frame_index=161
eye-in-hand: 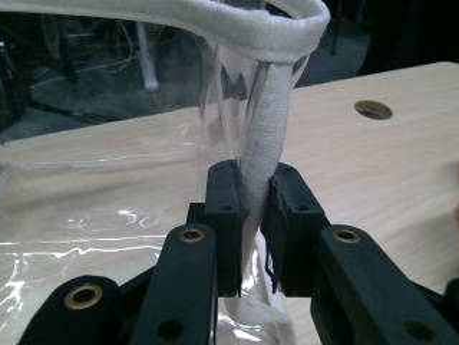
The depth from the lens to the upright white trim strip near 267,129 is 8.8 centimetres.
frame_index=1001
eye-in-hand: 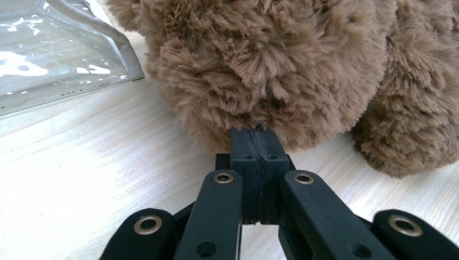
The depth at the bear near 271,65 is 9.3 centimetres.
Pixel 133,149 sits 14.9 centimetres from the camera.
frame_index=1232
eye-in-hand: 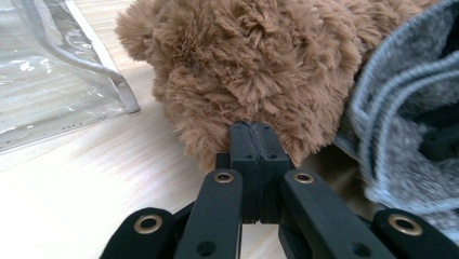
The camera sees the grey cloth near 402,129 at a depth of 15.2 centimetres.
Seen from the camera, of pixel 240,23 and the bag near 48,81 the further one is the bag near 48,81.
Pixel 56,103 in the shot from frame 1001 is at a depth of 15.7 centimetres.
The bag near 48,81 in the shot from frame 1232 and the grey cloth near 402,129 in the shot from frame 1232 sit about 27.6 centimetres from each other.
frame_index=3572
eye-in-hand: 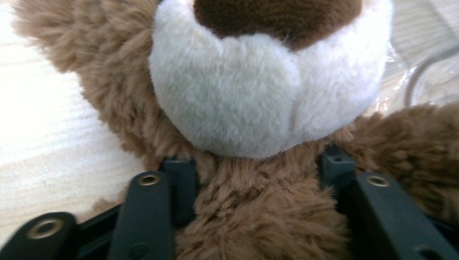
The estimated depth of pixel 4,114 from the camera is 13.3 centimetres.
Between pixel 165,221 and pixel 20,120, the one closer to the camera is pixel 165,221.
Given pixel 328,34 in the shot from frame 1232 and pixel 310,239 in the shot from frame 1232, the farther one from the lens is pixel 328,34 in the shot from frame 1232.
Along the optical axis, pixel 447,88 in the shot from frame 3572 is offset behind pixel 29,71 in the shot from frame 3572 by 7.6 centimetres.
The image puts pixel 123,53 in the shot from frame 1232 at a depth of 24.0 centimetres.
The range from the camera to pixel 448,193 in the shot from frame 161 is 31.6 centimetres.
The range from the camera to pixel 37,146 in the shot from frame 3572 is 13.1 centimetres.
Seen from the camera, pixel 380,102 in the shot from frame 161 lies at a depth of 44.2 centimetres.
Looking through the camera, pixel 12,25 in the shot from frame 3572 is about 15.1 centimetres away.
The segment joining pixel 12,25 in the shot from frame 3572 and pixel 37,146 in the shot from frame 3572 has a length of 8.6 centimetres.
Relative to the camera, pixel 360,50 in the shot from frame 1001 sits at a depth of 10.4 centimetres.
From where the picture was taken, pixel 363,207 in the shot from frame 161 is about 29.8 centimetres away.
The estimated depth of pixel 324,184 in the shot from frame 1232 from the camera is 7.1 centimetres.
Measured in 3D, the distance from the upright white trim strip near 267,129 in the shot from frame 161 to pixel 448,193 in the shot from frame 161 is 31.1 centimetres.
